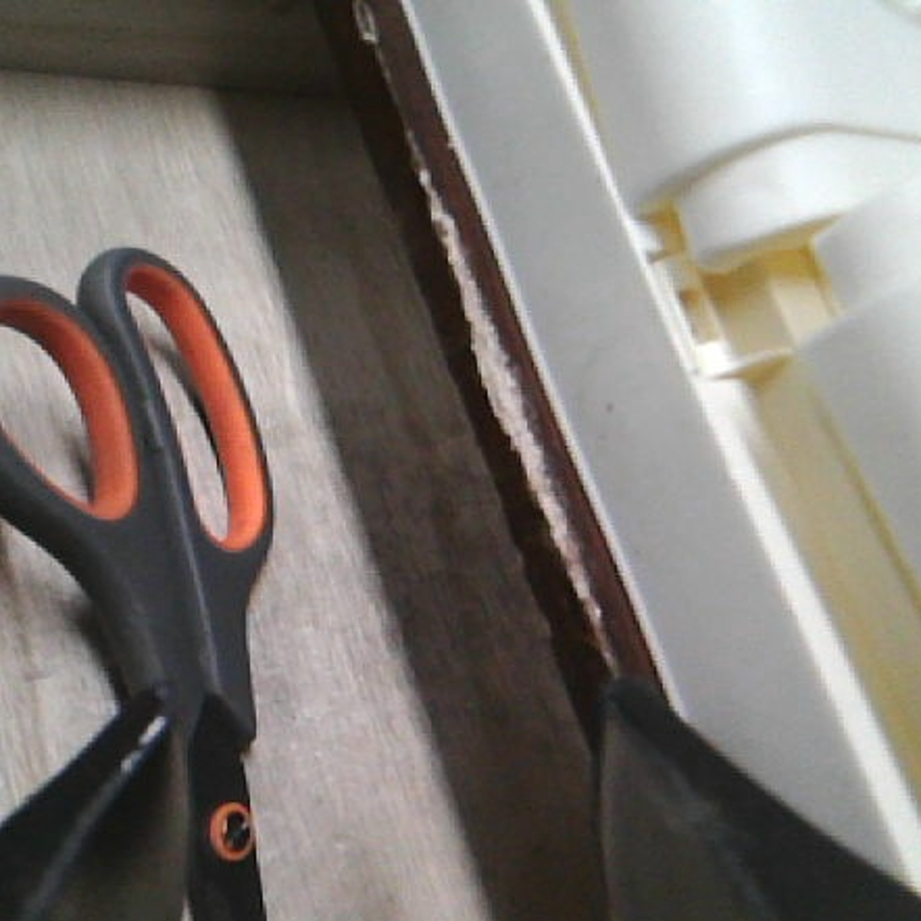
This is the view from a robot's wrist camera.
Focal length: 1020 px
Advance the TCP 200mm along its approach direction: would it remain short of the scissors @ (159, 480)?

no

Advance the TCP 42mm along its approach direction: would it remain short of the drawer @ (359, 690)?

yes

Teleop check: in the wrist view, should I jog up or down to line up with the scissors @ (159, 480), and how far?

up by 1mm

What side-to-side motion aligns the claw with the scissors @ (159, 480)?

left by 47mm

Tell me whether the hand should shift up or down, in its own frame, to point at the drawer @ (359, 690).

down

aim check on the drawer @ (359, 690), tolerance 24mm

no

